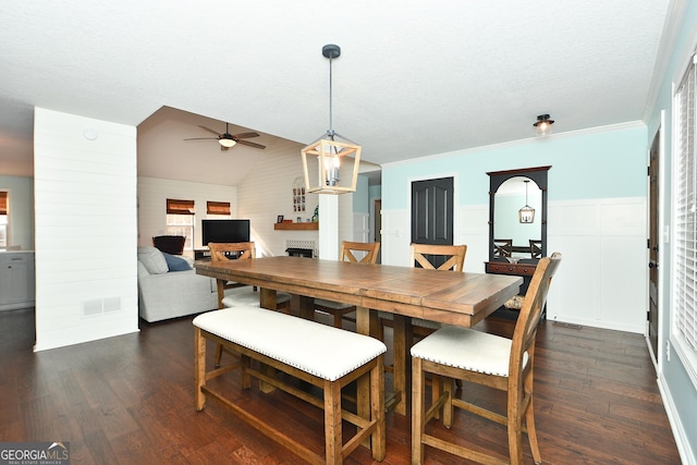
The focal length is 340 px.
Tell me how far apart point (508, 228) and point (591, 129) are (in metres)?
1.46

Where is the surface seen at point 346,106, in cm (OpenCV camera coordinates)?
(-2, -121, 320)

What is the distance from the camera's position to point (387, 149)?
16.0 ft

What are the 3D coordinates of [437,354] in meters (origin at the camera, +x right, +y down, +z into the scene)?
(0.40, 0.55, 1.52)

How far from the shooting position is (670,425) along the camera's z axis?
1.90 metres

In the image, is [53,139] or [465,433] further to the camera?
[53,139]

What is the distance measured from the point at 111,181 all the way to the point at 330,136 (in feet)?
8.97

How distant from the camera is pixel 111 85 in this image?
2668 millimetres

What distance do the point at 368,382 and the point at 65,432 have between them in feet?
5.55

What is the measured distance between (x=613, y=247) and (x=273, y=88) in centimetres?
399

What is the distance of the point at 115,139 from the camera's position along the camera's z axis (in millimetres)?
3600

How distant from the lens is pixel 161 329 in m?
3.74

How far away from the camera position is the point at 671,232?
6.85 feet

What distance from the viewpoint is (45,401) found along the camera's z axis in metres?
2.19

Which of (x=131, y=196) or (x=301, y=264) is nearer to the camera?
(x=301, y=264)

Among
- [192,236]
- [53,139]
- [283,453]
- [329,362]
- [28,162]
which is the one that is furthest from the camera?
[192,236]

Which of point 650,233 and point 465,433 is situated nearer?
point 465,433

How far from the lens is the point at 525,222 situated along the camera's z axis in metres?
4.40

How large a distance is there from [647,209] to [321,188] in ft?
11.7

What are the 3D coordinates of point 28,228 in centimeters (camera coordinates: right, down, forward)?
(-637, -9, 669)

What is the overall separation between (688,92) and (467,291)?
1.57m

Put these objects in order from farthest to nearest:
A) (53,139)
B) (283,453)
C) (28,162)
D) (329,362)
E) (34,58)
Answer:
(28,162) → (53,139) → (34,58) → (283,453) → (329,362)

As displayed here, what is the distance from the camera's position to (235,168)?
327 inches
